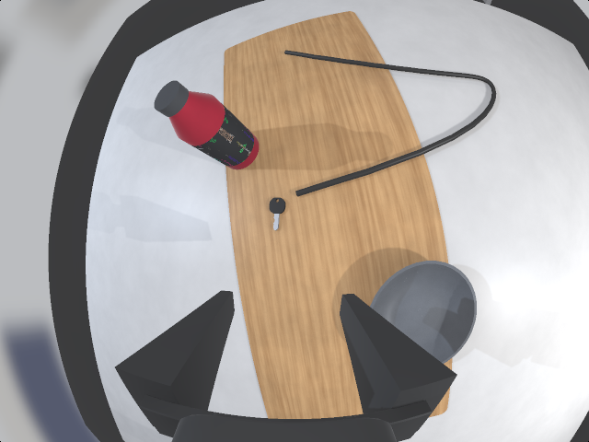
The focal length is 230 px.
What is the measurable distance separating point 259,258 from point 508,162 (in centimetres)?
32.7

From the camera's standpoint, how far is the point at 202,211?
287 mm

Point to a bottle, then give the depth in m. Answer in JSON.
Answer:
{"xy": [207, 125], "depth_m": 0.180}

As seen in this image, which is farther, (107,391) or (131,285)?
(107,391)

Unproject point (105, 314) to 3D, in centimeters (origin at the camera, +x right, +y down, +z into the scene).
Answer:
(-41.1, 20.3, 34.7)

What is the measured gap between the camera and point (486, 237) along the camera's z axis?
0.618ft

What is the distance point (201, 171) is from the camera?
296 mm

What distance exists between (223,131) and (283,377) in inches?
11.08

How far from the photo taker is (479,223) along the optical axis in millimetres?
192

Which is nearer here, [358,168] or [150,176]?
[358,168]

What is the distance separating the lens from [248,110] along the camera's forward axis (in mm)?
283

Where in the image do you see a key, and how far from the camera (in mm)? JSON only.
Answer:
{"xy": [277, 210], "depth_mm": 252}

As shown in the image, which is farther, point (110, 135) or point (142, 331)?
point (110, 135)

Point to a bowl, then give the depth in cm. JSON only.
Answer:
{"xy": [430, 307], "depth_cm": 19.5}

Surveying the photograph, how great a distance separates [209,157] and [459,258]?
0.334 metres

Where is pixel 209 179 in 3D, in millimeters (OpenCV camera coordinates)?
(-115, -56, 290)

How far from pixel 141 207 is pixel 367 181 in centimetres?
35.2

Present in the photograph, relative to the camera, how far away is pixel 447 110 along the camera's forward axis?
0.212 meters

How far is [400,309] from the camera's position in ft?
0.668

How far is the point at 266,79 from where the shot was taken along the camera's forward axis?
282 millimetres
